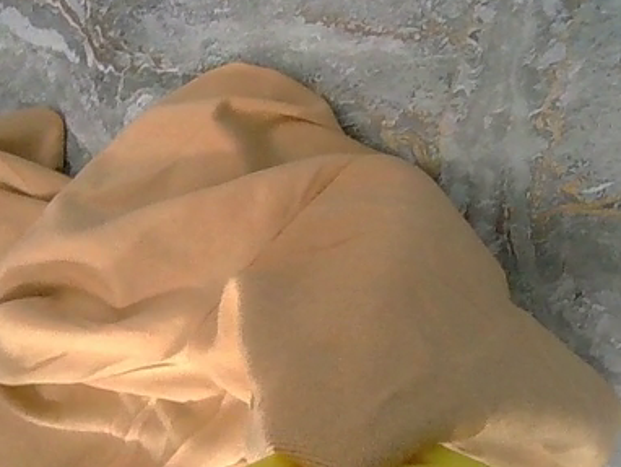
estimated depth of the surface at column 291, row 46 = 272 millimetres.
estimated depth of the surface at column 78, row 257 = 237 millimetres.
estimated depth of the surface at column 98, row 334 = 233 millimetres.
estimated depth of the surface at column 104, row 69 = 327 millimetres.
